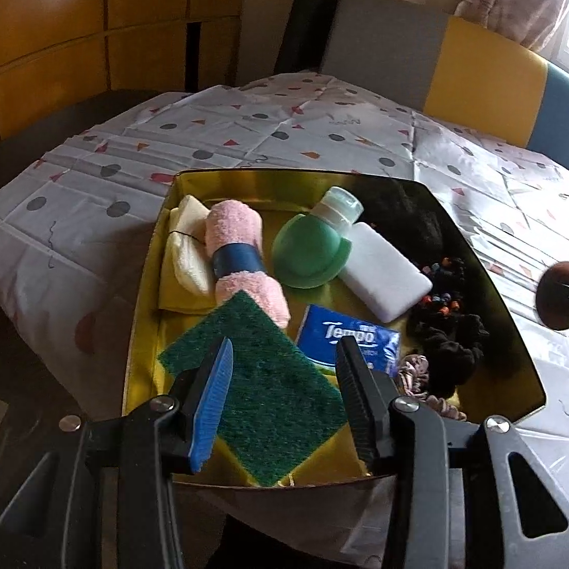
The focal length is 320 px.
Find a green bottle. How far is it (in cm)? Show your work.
Position in the image: (311, 251)
Endpoints: (297, 214), (341, 269)
Apparent size = √((341 - 297)² + (269 - 214)²) = 70 px
Physical size ≈ 6.1 cm
Depth = focal length · physical size / apparent size = 320 · 6.1 / 70 = 27.9 cm
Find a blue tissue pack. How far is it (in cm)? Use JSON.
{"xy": [322, 328], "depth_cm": 21.6}
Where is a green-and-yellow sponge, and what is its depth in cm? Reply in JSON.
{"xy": [283, 409], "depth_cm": 15.8}
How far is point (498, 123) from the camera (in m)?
0.787
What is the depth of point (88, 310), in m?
0.231
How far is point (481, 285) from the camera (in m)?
0.241
